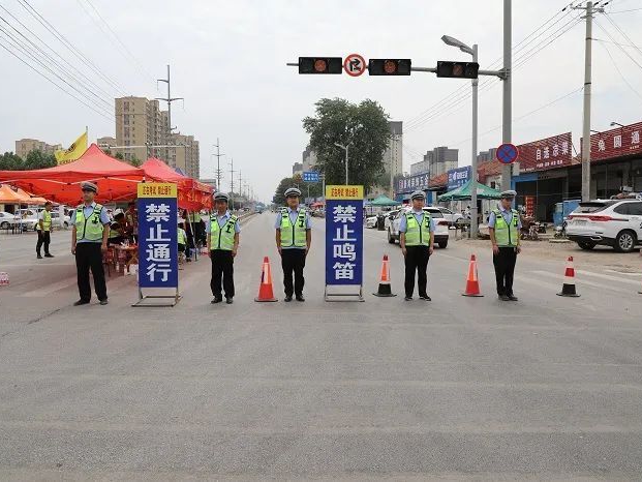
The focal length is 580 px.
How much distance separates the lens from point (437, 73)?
59.4ft

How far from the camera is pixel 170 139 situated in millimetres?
62906

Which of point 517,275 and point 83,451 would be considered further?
point 517,275

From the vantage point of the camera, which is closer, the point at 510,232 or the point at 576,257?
the point at 510,232

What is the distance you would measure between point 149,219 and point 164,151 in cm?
5732

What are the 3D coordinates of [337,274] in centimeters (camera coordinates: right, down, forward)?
(29, 60, 1030)

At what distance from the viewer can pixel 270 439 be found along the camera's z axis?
4.14 m

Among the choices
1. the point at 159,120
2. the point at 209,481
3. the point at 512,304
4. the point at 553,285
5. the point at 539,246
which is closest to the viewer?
the point at 209,481

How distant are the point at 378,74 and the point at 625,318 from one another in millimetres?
10863

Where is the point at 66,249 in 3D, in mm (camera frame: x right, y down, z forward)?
(-10673, 369, 24075)

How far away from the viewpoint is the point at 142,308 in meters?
9.38

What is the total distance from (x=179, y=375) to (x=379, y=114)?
68941mm

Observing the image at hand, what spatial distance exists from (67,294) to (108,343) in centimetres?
471

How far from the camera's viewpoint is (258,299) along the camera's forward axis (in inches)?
395

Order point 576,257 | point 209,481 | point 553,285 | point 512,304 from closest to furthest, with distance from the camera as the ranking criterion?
point 209,481 < point 512,304 < point 553,285 < point 576,257

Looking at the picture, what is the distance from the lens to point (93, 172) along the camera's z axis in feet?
42.9

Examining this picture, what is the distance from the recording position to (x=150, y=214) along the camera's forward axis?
9.92 m

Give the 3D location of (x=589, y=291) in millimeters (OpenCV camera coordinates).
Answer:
(5261, 982, 11500)

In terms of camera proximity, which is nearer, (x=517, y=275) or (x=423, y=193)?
(x=423, y=193)

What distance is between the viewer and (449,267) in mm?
16144

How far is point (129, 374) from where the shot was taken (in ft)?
18.6

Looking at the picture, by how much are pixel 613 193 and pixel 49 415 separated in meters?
35.2

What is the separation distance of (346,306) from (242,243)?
17417mm
